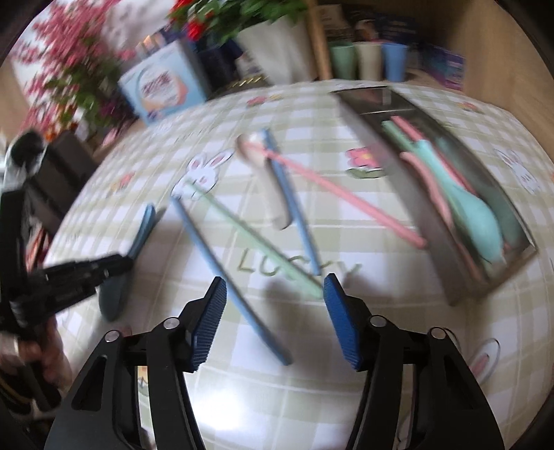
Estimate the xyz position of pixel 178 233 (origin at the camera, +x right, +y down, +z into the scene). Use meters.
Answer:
(-0.100, 0.003, 0.210)

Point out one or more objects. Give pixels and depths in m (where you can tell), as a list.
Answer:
- pink chopstick [346,197]: 0.178 m
- long blue chopstick [211,259]: 0.178 m
- teal spoon [474,218]
- steel tray [408,207]: 0.150 m
- green chopstick [249,235]: 0.183 m
- cream spoon [267,179]: 0.190 m

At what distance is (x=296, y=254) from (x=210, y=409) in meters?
0.136

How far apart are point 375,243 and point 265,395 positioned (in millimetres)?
134

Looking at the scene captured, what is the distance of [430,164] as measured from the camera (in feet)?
0.555

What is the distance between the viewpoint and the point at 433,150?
0.172 metres

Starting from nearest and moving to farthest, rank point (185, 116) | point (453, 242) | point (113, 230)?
point (453, 242), point (113, 230), point (185, 116)

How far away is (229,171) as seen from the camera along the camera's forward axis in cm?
24.8

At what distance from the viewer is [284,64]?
36.8 centimetres

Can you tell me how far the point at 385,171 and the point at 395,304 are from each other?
0.123m

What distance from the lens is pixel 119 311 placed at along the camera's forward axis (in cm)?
17.2

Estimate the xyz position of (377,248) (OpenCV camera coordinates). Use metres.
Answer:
(0.079, 0.014, 0.147)

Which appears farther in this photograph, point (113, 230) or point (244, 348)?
point (113, 230)

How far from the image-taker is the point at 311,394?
0.102m

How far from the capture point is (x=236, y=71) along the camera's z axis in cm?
59.1

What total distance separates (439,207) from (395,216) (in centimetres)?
4.2

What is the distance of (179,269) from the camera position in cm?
18.3

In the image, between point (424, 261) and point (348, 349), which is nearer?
point (348, 349)
